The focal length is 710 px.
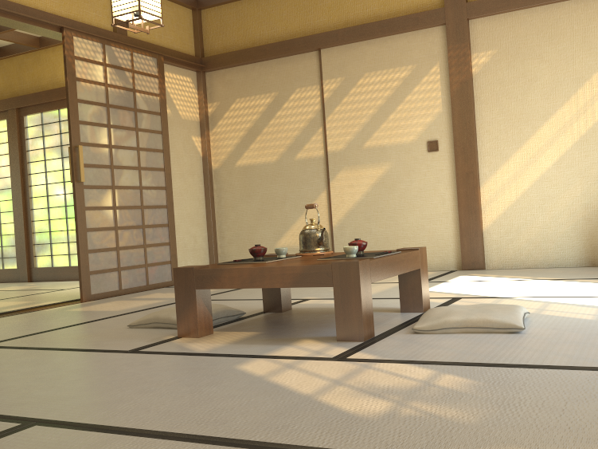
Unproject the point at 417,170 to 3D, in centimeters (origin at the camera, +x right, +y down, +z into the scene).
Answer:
(110, -50, 662)

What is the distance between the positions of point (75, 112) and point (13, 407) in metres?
3.95

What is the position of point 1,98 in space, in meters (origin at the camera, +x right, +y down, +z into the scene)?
(-3.88, -1.64, 9.09)

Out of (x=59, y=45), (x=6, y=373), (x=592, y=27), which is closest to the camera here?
(x=6, y=373)

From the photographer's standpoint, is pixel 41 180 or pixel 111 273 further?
pixel 41 180

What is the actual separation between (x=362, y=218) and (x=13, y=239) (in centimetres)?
489

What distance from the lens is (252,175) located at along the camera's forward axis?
293 inches

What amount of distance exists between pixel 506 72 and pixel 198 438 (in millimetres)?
5218

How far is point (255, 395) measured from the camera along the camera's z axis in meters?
2.23

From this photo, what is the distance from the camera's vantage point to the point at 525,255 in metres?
6.21

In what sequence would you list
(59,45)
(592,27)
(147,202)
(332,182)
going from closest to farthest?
1. (592,27)
2. (147,202)
3. (332,182)
4. (59,45)

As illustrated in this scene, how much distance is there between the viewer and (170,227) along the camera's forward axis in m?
6.85

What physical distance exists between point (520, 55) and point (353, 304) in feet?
12.9

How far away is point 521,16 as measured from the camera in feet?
20.2

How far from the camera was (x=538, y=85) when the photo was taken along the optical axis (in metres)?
6.11

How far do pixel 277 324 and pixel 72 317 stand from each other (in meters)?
1.71

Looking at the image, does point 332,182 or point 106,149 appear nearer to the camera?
point 106,149

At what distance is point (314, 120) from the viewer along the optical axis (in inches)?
280

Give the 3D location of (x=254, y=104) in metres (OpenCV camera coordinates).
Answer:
(-0.47, -1.25, 7.41)

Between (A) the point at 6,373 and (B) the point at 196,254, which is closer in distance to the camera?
(A) the point at 6,373

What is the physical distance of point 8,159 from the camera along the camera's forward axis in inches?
358

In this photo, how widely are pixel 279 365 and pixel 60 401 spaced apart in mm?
802

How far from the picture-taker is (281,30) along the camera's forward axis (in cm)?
721
